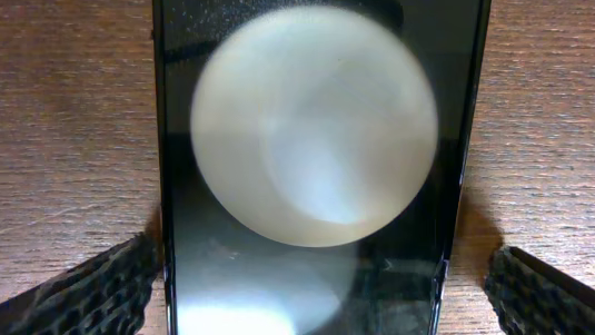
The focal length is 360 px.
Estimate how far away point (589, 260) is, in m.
0.10
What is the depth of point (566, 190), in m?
0.09
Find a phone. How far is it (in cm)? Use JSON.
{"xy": [256, 283], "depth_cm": 9.7}
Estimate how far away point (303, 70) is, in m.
0.09
